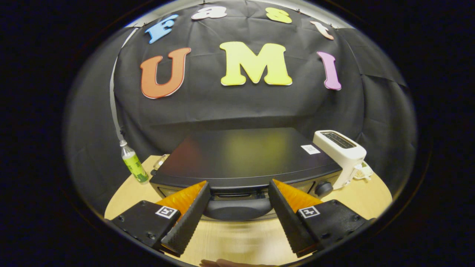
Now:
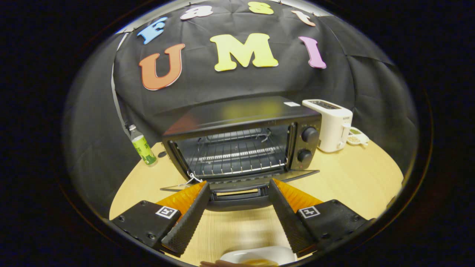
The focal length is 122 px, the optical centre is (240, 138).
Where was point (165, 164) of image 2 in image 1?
hidden
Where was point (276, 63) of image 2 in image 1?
[289, 82]
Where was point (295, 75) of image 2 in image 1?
[309, 97]
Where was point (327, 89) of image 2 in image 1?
[337, 113]
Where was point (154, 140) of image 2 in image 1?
[150, 152]
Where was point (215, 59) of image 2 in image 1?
[222, 71]
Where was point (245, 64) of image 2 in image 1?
[256, 80]
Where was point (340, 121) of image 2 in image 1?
[354, 163]
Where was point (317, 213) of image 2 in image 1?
on the gripper
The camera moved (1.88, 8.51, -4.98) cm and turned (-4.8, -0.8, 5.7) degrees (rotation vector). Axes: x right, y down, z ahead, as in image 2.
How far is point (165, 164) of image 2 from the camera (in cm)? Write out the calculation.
Same point in image 1: hidden, so can't triangulate
Depth ≈ 42.3 cm
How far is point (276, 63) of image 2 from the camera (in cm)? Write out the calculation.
Same point in image 1: (289, 82)
Lens distortion: too large to triangulate
Depth ≈ 50.7 cm
